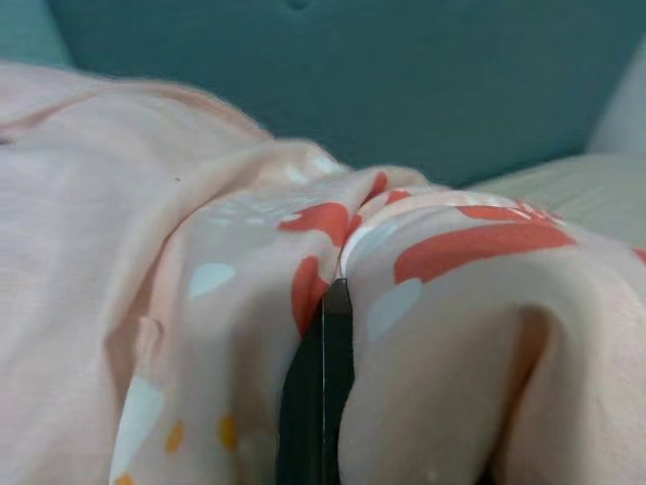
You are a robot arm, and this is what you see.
**Check whether the camera can see a printed cloth. Write 1 for yes and 0 for no.**
1

**Which is closer to the camera if you compare the point at (433, 255) and the point at (122, 35)?**
point at (433, 255)

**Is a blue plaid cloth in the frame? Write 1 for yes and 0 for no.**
0

